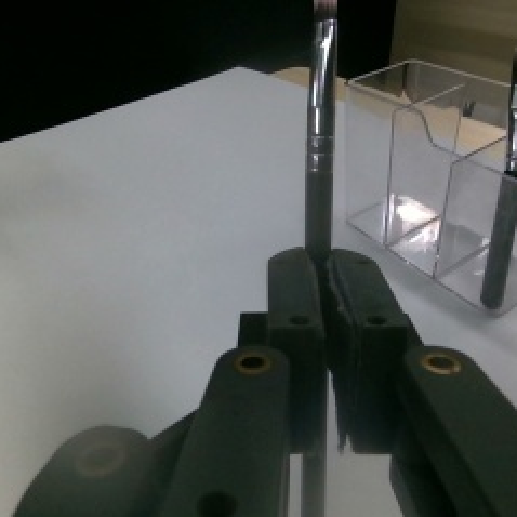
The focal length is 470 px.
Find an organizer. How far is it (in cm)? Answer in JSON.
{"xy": [412, 154], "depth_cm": 25.3}
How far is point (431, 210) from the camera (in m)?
0.259
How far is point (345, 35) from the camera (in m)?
1.194
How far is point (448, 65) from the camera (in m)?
1.528
